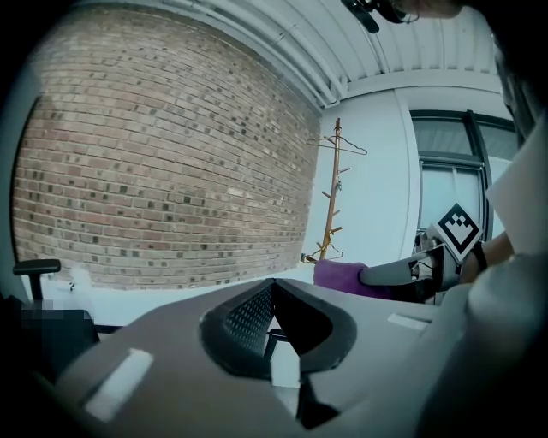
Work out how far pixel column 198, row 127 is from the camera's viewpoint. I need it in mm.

roughly 640 millimeters

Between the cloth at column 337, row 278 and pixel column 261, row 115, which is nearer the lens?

the cloth at column 337, row 278

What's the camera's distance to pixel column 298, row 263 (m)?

roughly 1.592 meters

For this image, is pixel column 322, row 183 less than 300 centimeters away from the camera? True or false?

true

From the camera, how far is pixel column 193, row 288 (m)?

roughly 0.763 meters

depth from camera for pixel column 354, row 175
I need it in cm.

roughly 119.0 centimeters

